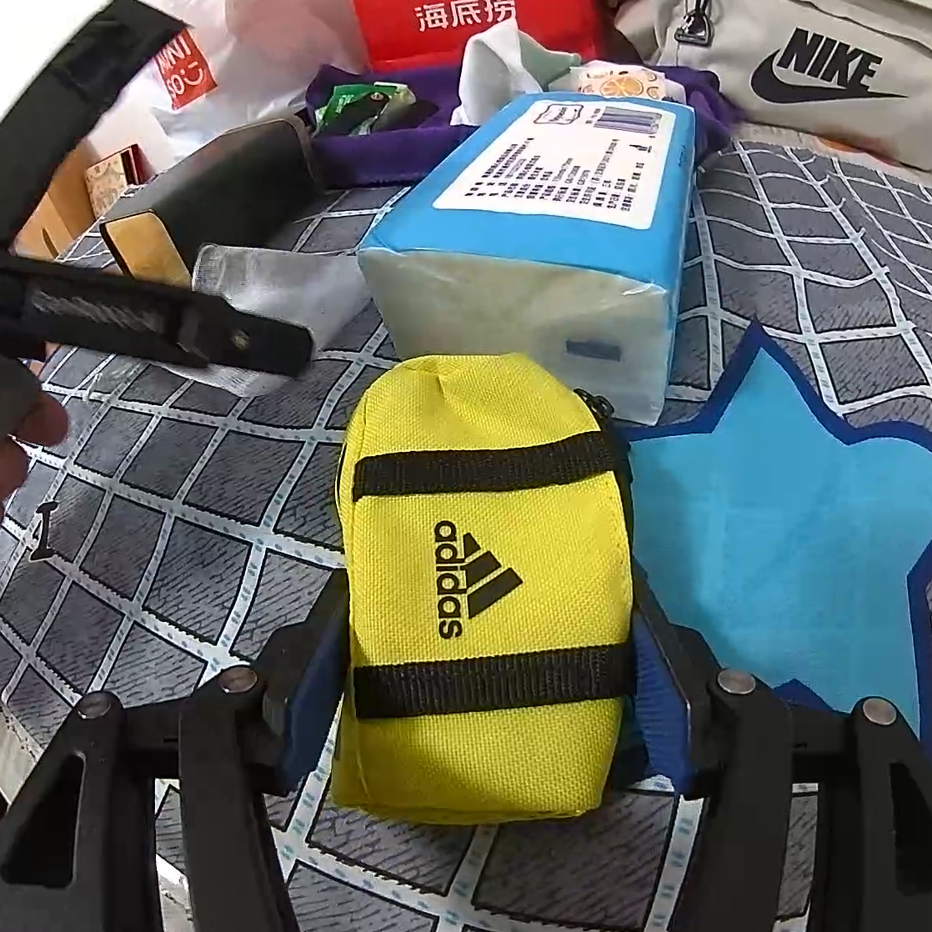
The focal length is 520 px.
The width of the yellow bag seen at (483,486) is 5.6 centimeters.
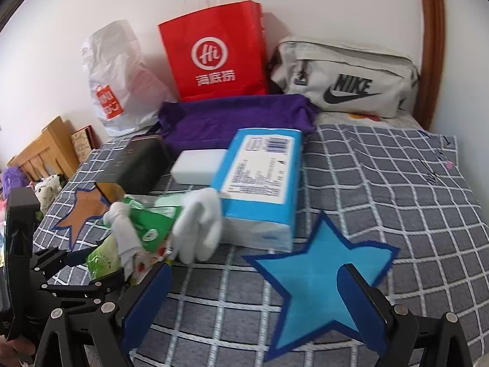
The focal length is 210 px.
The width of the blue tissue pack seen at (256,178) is 8.8 centimeters.
